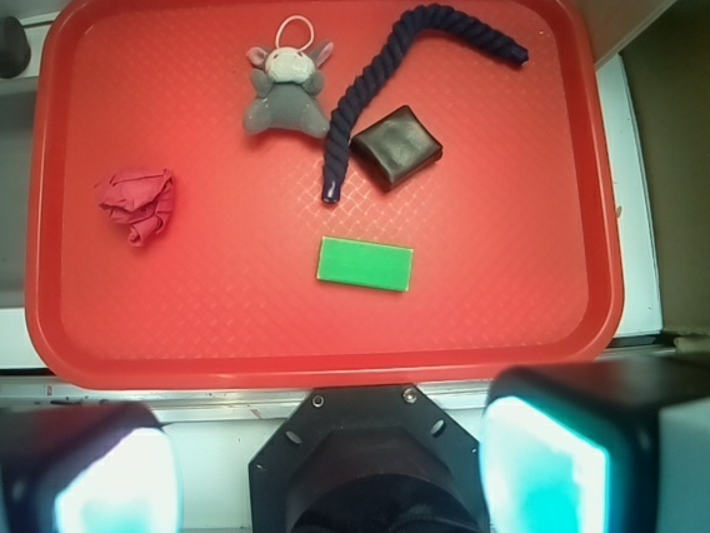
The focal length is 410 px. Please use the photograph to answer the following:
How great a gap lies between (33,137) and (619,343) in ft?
1.714

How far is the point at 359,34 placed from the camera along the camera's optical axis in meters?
0.334

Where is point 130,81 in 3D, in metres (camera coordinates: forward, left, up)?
(0.312, 0.180, 0.148)

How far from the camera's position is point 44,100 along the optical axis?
0.288 metres

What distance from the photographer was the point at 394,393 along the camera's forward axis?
0.945ft

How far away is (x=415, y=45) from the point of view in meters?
0.337

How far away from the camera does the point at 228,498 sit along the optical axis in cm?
29.3

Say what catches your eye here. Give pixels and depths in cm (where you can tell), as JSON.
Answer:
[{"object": "black block", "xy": [395, 147], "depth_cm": 30.6}, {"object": "grey plush mouse", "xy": [288, 88], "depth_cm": 29.5}, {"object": "dark blue rope", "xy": [385, 75]}, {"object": "red-orange tray", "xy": [504, 292], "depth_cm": 32.5}, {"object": "red paper", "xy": [139, 202], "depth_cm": 26.8}, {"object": "green block", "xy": [364, 265], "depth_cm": 30.6}]

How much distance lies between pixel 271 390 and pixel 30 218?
218 millimetres

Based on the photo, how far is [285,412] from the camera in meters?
0.299

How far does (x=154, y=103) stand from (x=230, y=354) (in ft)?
0.677

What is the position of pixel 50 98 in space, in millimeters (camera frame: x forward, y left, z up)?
(290, 235, 130)

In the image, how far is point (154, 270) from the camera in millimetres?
301

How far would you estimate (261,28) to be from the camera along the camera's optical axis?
0.325 meters

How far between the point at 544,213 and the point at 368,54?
0.193 meters
